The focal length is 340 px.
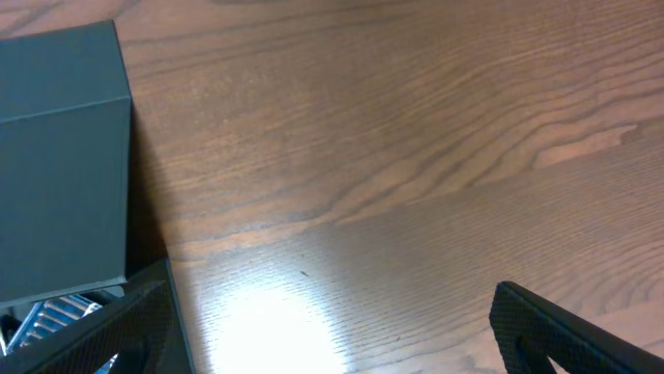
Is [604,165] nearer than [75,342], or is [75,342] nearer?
[75,342]

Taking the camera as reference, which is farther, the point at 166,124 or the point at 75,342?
the point at 166,124

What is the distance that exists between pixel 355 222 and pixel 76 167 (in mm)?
268

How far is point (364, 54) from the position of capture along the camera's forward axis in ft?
1.136

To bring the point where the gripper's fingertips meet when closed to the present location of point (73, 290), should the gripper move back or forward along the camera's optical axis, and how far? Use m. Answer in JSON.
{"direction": "forward", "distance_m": 0.167}

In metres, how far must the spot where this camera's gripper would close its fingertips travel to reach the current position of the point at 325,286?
0.273

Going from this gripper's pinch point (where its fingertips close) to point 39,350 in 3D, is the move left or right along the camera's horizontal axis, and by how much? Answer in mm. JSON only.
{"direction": "left", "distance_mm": 49}

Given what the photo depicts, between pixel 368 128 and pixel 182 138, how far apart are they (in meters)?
0.192

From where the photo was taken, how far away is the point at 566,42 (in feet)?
1.167

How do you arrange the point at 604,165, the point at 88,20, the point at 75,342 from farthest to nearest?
the point at 604,165, the point at 88,20, the point at 75,342

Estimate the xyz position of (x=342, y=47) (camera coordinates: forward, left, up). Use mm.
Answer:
(345, -14, 142)

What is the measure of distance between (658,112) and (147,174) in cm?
54.9

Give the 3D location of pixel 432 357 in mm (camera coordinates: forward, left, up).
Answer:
(368, -113, -189)

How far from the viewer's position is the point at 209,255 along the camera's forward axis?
0.350 m

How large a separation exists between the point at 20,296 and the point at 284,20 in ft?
1.088

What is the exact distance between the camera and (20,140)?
31.7 cm

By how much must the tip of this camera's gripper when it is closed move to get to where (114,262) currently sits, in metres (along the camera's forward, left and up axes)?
(0.174, 0.172, -0.027)

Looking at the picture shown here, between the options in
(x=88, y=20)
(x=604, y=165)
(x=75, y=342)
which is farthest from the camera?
(x=604, y=165)

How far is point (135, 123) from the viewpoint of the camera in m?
0.339

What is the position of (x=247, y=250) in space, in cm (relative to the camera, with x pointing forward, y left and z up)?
(35.2, 8.5, -6.8)

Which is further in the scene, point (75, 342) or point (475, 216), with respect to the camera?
point (475, 216)

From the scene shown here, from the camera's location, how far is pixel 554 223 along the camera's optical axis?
366mm

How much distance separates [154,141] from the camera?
0.341 meters

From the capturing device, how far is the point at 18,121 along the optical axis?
32.7 cm

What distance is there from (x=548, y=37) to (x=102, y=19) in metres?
0.459

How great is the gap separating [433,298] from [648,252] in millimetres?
250

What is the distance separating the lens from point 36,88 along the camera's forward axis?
328 millimetres
